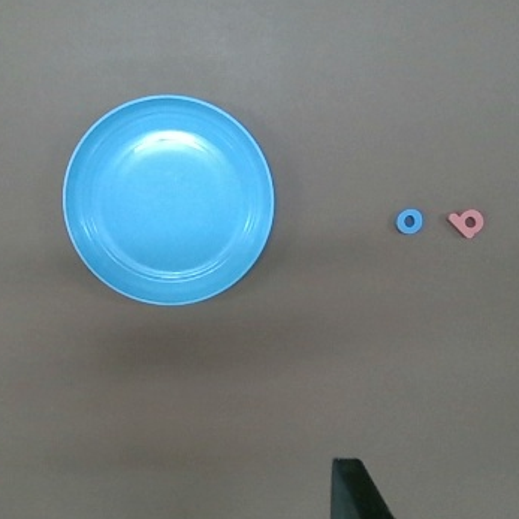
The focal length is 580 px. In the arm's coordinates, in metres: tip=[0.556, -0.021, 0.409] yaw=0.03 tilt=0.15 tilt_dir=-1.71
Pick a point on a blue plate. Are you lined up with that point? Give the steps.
Blue plate: pixel (169, 189)
Where the gripper would land: (198, 219)
Offset right in the image ≈ -0.026 m
Offset up in the image ≈ 0.029 m
Image right, in the arm's axes = (cos(yaw), sin(yaw)) = (cos(0.03), sin(0.03)) = (1.000, 0.030)
Image up, in the arm's axes = (-sin(yaw), cos(yaw)) = (-0.030, 1.000)
Move = offset right × image right + offset up × image up = -0.026 × (1.000, 0.030) + 0.029 × (-0.030, 1.000) = (-0.027, 0.028) m
Target = tip + move = (0.556, -0.021) + (-0.027, 0.028) = (0.529, 0.007) m
Length of the move = √((-0.027)² + 0.028²) = 0.039 m
Lined up (within 0.02 m)? 0.039 ≥ 0.02, so no
